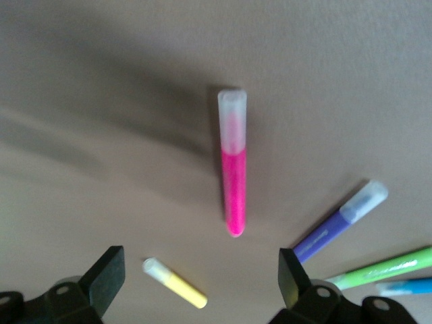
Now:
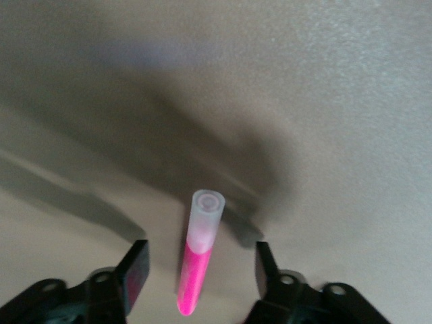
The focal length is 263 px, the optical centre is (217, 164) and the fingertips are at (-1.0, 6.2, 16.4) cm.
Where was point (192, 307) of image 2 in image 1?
[241, 225]
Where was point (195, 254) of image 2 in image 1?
[230, 157]
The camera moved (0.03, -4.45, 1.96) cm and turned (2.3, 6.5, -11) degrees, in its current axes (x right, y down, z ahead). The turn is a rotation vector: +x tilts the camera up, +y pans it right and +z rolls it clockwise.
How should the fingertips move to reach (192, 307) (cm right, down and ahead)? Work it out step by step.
In image 1: (241, 225)
Lens distortion: small
Corrected for the turn = (241, 225) rotated by (-2.3, -6.5, 11) degrees = (198, 237)
Disparity in y = 237 - 307 = -70 px
Pixels from centre = 237 - 164 = 73 px
Depth = (focal length * move down - pixels from centre * move ahead) / disparity = (263 * (-4.45) - 73 * 1.96) / (-70) = (-1170.35 - 143.08) / (-70) = -1313.43 / (-70) = 18.8 cm
Right of the camera = (x - centre x) * depth / focal length = (192 - 217) * 18.8 / 263 = -1.8 cm
Down from the camera = (y - centre y) * depth / focal length = (307 - 164) * 18.8 / 263 = 10.2 cm
Offset = (right, down, depth) - fingertips = (-1.8, 10.2, 18.8) - (-1.0, 6.2, 16.4) = (-0.8, 4.0, 2.4) cm
Is that point where the fingertips would close? no
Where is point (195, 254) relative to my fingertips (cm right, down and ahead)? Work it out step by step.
In image 1: (230, 157)
Lens distortion: small
Corrected for the turn = (230, 157) rotated by (-2.3, -6.5, 11) degrees = (200, 167)
Disparity in y = 167 - 254 = -87 px
Pixels from centre = 167 - 164 = 3 px
Depth = (focal length * move down - pixels from centre * move ahead) / disparity = (263 * (-4.45) - 3 * 1.96) / (-87) = (-1170.35 - 5.88) / (-87) = -1176.23 / (-87) = 13.5 cm
Right of the camera = (x - centre x) * depth / focal length = (195 - 217) * 13.5 / 263 = -1.1 cm
Down from the camera = (y - centre y) * depth / focal length = (254 - 164) * 13.5 / 263 = 4.6 cm
Offset = (right, down, depth) - fingertips = (-1.1, 4.6, 13.5) - (-1.0, 6.2, 16.4) = (-0.1, -1.6, -2.9) cm
Is that point where the fingertips would close? maybe
